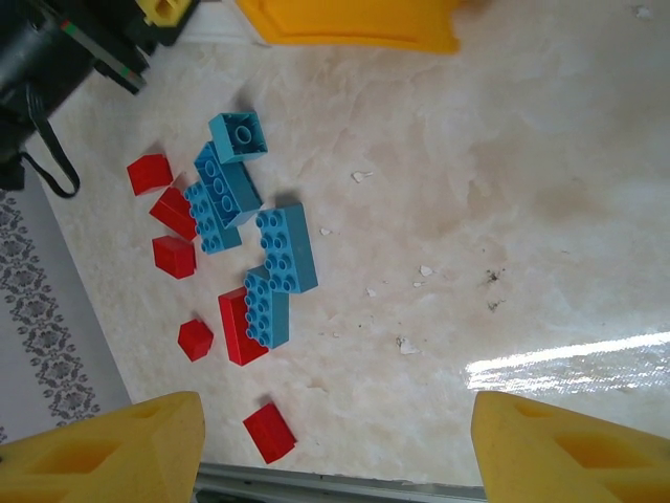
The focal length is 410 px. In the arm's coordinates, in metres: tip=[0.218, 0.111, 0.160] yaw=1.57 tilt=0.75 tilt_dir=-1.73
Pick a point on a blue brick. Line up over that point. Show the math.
Blue brick: pixel (285, 238)
Spot straight below the gripper: (546, 252)
Offset right in the image ≈ -0.166 m
Offset up in the image ≈ -0.022 m (measured parallel to the ground, though from here the point appears above the landing spot)
Image right, in the arm's axes = (cos(yaw), sin(yaw)) = (cos(1.57), sin(1.57)) = (0.001, 1.000)
Image up, in the arm's axes = (-sin(yaw), cos(yaw)) = (-1.000, 0.001)
Move = offset right × image right + offset up × image up = -0.166 × (0.001, 1.000) + (-0.022) × (-1.000, 0.001) = (0.022, -0.166) m
Target = tip + move = (0.218, 0.111) + (0.022, -0.166) = (0.240, -0.055) m
Distance to move = √(0.022² + (-0.166)²) = 0.167 m
Lined up before moving (within 0.02 m)? 0.167 ≥ 0.02, so no
